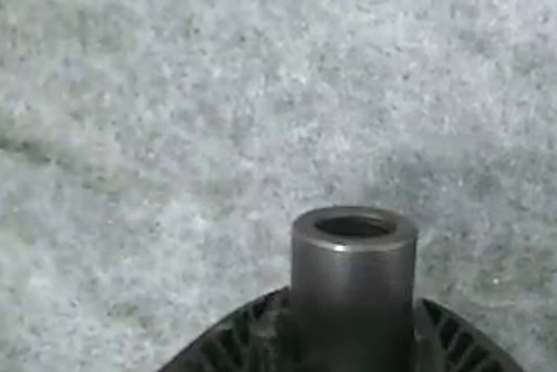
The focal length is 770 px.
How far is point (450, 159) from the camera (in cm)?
14.4
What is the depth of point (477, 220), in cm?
14.4
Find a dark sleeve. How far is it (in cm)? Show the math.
Location: (351, 330)
Endpoints: (298, 333), (413, 335)
Apparent size = √((413 - 298)² + (335 - 333)²) = 115 px
Real size ≈ 1.8 cm
Depth = focal length × real size / apparent size = 770 × 1.8 / 115 = 12.1 cm
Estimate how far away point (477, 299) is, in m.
0.144
